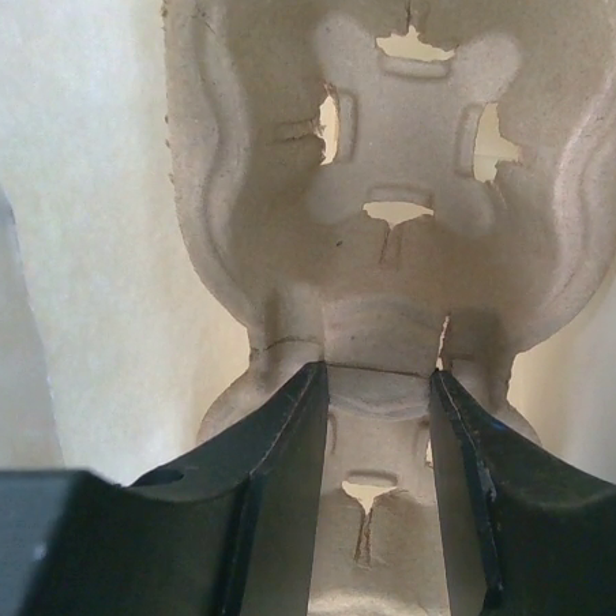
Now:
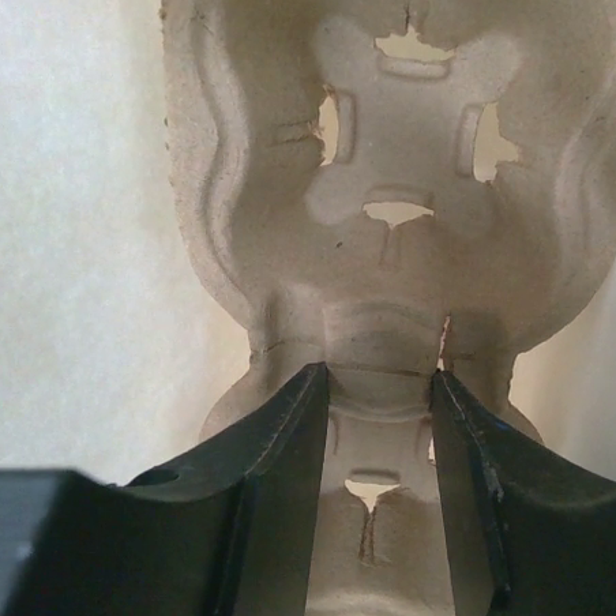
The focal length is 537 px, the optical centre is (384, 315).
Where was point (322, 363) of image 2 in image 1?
moved
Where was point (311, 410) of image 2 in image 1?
on the gripper
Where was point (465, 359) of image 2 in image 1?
moved
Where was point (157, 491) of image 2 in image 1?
on the gripper
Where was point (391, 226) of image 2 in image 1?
moved
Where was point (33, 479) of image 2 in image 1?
on the gripper
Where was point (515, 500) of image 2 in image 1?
on the gripper
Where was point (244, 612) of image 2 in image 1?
on the gripper
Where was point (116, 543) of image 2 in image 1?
on the gripper
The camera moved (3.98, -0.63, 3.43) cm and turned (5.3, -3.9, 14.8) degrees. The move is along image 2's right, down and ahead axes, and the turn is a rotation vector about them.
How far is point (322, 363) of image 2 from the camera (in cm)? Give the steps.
In image 1: it moved, so can't triangulate
Estimated depth ~ 14.1 cm
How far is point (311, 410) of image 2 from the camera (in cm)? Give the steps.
In image 1: it moves with the camera, so can't triangulate
Estimated depth ~ 11.6 cm
